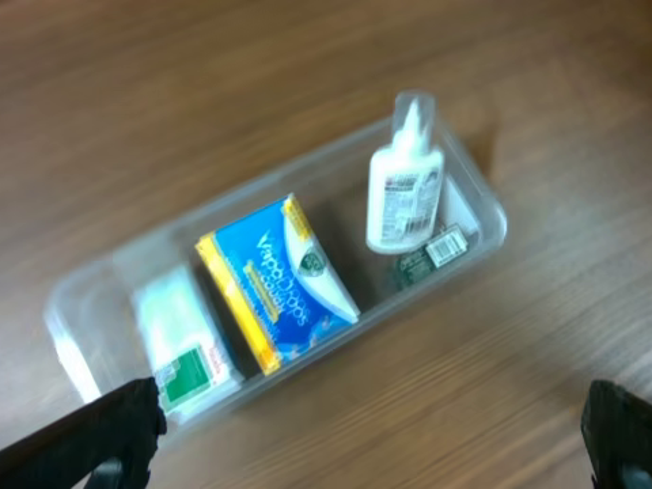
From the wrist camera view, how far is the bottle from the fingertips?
about 0.272 m

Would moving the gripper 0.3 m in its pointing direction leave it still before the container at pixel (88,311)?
no

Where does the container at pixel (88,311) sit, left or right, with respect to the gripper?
left

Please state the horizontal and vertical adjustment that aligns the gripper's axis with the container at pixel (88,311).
left: 0.207 m, then down: 0.110 m

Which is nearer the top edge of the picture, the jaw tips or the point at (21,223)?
the point at (21,223)

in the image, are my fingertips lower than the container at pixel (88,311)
yes

